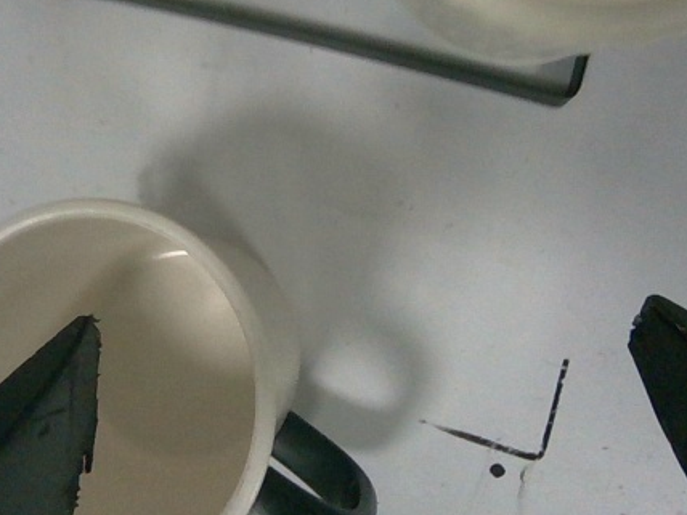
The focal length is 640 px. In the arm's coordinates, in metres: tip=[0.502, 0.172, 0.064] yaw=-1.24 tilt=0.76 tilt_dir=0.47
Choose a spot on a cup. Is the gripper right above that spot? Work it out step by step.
Cup: pixel (199, 337)
Going straight down, the gripper lands at: (356, 323)
Error right in the image ~ -0.057 m
Error up in the image ~ -0.006 m
Image right, in the arm's axes = (cos(yaw), sin(yaw)) = (cos(-1.24), sin(-1.24)) = (0.325, -0.946)
Image up, in the arm's axes = (-sin(yaw), cos(yaw)) = (0.946, 0.325)
Move = error right * image right + error up * image up = -0.057 * (0.325, -0.946) + (-0.006) * (0.946, 0.325) = (-0.024, 0.052) m
New position = tip + move = (0.502, 0.172) + (-0.024, 0.052) = (0.478, 0.224) m
Distance to move = sqrt((-0.024)**2 + 0.052**2) = 0.057 m
Lined up (within 0.02 m)? 0.057 >= 0.02, so no
